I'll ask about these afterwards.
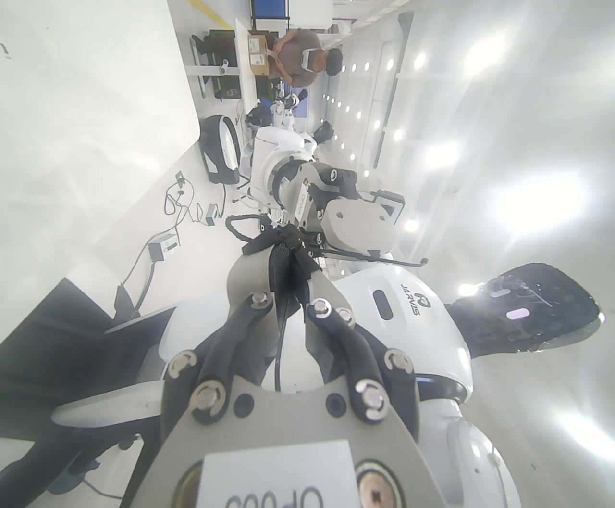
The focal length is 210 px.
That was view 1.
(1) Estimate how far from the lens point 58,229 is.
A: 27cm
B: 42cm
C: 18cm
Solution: A: 27cm
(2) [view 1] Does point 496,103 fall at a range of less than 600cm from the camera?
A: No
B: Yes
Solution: B: Yes
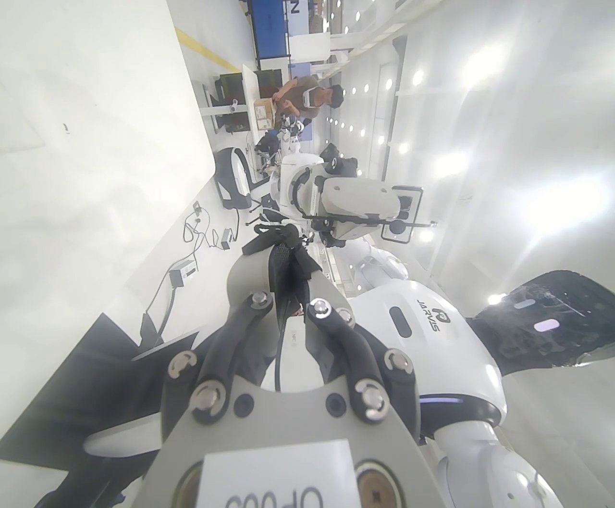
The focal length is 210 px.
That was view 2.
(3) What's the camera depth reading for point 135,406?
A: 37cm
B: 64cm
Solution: B: 64cm
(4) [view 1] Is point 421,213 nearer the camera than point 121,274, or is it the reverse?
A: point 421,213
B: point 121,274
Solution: B: point 121,274
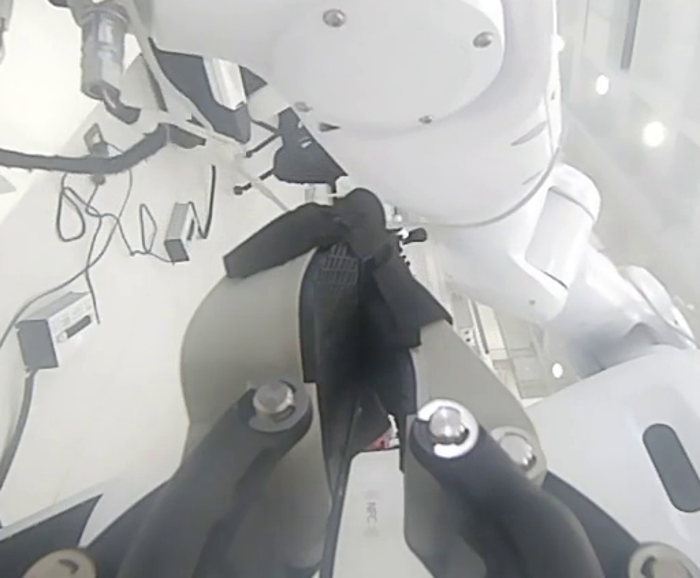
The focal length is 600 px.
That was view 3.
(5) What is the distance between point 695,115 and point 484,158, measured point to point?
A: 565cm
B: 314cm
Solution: A: 565cm
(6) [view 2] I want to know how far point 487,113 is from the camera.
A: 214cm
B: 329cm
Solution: B: 329cm
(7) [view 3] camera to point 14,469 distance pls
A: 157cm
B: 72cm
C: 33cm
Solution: A: 157cm
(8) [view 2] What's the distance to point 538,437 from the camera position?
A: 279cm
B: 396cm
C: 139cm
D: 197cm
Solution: A: 279cm
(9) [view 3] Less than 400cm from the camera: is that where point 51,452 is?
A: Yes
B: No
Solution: A: Yes
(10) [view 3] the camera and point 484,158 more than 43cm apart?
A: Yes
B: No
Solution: B: No
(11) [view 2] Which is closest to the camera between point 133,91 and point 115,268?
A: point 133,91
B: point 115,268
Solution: B: point 115,268
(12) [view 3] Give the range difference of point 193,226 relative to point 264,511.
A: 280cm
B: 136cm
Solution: A: 280cm
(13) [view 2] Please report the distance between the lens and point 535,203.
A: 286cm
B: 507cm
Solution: A: 286cm
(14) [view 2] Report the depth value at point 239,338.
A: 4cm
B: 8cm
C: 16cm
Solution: B: 8cm
